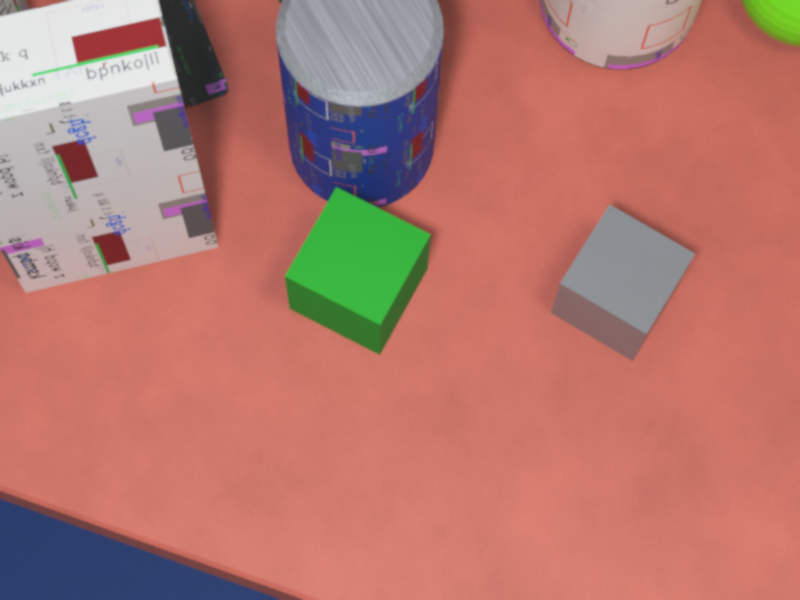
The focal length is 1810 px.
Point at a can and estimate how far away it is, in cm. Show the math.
Pixel: (360, 93)
Endpoints: (284, 104), (437, 104)
Apparent span = 437 − 284 = 153 px
Real span ≈ 6.3 cm
Distance from the camera = focal length × real span / apparent span = 1810 × 6.3 / 153 = 74.5 cm
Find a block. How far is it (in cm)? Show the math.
Pixel: (621, 282)
Endpoints: (577, 256), (664, 308)
Apparent span = √((664 − 577)² + (308 − 256)²) = 101 px
Real span ≈ 4.3 cm
Distance from the camera = focal length × real span / apparent span = 1810 × 4.3 / 101 = 77.1 cm
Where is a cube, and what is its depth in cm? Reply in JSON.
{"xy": [357, 270], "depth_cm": 75.9}
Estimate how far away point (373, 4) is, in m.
0.71
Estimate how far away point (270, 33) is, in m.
0.84
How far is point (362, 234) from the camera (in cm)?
76.4
